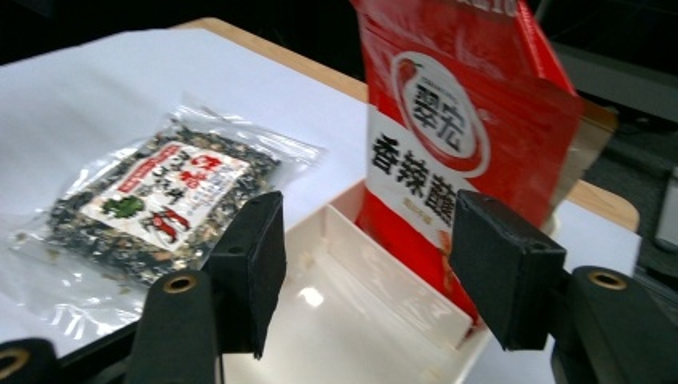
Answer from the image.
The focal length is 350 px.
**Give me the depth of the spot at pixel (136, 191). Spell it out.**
Thirty-two centimetres.

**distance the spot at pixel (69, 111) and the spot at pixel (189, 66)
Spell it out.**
Seventeen centimetres.

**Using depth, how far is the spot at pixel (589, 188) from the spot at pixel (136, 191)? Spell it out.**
Fifty centimetres.

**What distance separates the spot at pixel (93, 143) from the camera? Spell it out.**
Thirty-nine centimetres.

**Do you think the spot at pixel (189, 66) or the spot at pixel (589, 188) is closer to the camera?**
The spot at pixel (589, 188).

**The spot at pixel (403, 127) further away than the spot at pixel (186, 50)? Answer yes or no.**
No.

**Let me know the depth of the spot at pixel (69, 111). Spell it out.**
Forty-three centimetres.

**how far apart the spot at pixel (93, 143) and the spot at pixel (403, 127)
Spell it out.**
Thirty-six centimetres.

